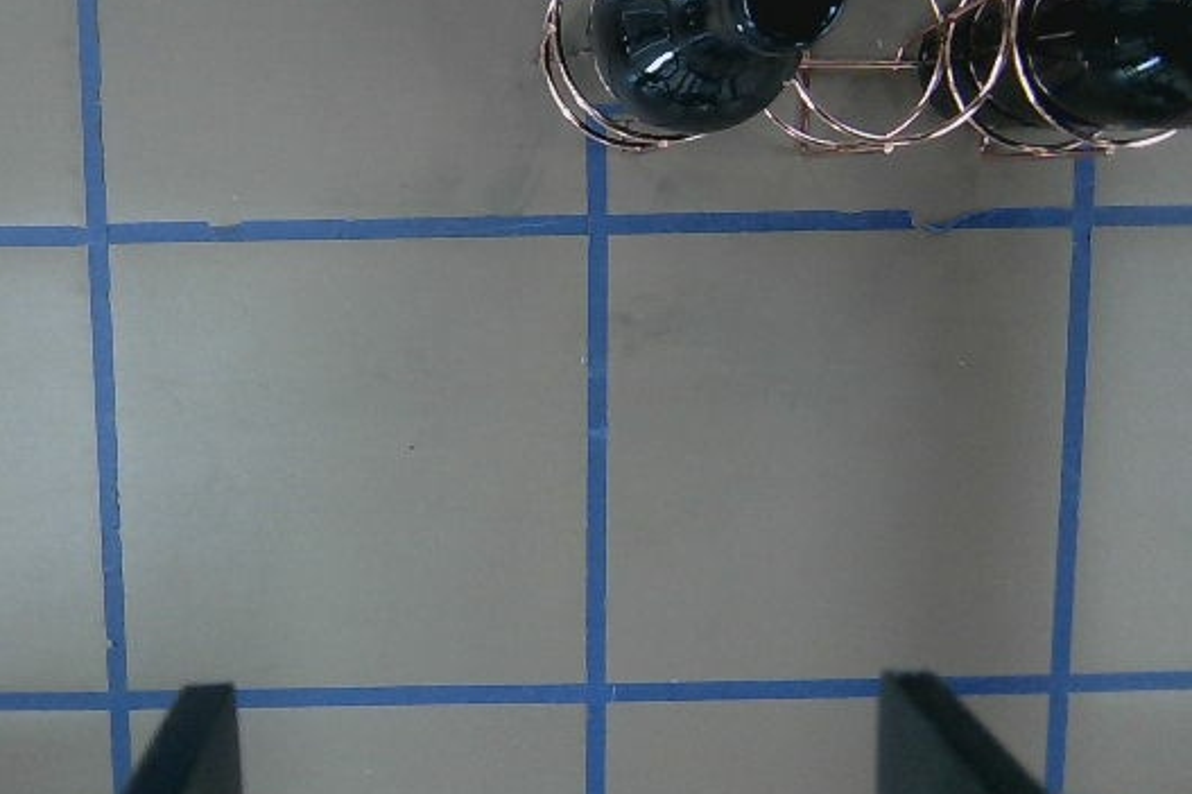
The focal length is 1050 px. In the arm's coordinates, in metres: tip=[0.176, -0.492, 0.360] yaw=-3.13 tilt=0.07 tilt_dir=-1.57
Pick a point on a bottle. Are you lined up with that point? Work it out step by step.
Bottle: pixel (666, 59)
Going straight down, the gripper lands at: (499, 401)
Gap right in the picture ≈ 0.053 m
Gap up in the picture ≈ 0.130 m
Picture right, in the arm's axes = (cos(yaw), sin(yaw)) = (cos(-3.13), sin(-3.13)) = (-1.000, -0.012)
Picture up, in the arm's axes = (-sin(yaw), cos(yaw)) = (0.012, -1.000)
Move = gap right · picture right + gap up · picture up = 0.053 · (-1.000, -0.012) + 0.130 · (0.012, -1.000) = (-0.051, -0.131) m
Target = tip + move = (0.176, -0.492) + (-0.051, -0.131) = (0.125, -0.623) m
Length of the move = √((-0.051)² + (-0.131)²) = 0.141 m
Lined up (within 0.02 m)? 0.141 ≥ 0.02, so no
